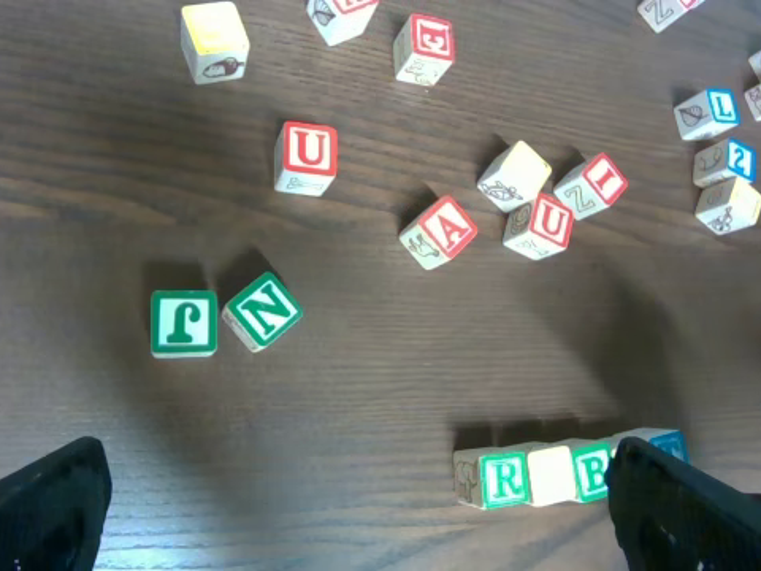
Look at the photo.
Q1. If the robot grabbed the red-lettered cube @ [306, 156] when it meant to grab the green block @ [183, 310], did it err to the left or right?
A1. right

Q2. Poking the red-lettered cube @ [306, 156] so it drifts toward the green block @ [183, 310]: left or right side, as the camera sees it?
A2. right

